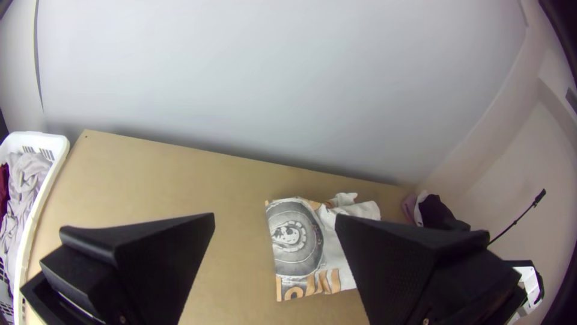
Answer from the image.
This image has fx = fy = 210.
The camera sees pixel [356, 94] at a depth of 546 mm.
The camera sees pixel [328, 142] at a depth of 671 mm.
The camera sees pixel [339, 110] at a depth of 582 mm.
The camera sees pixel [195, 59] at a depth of 430 mm.
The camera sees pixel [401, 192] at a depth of 725 mm.
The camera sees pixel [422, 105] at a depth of 586 mm.
